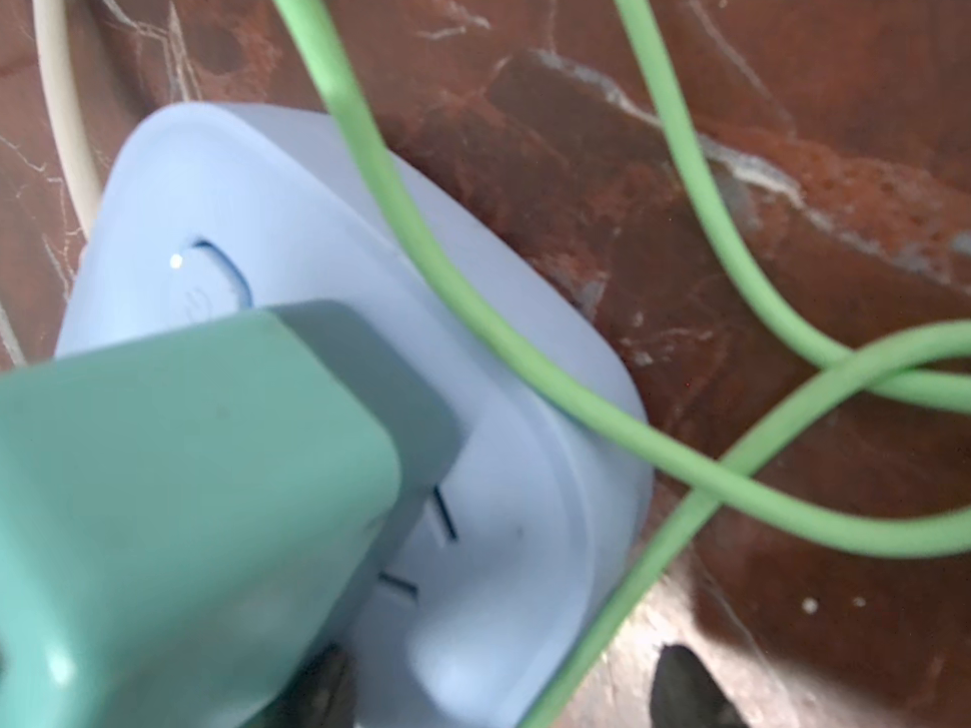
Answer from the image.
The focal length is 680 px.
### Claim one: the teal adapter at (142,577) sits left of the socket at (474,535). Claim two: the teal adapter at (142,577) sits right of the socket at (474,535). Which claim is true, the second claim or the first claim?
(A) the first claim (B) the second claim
(A)

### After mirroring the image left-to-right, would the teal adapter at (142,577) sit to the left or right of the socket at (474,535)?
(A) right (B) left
(A)

